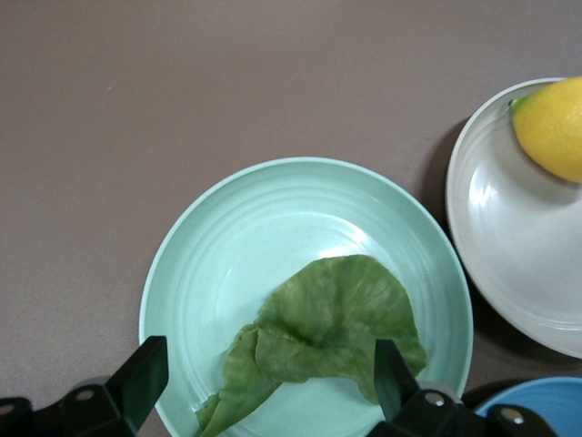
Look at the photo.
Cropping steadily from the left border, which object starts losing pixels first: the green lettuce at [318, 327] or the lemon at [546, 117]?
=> the green lettuce
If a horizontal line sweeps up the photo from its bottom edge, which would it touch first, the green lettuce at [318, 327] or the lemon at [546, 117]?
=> the green lettuce
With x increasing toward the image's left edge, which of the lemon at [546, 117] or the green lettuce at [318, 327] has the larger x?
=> the green lettuce
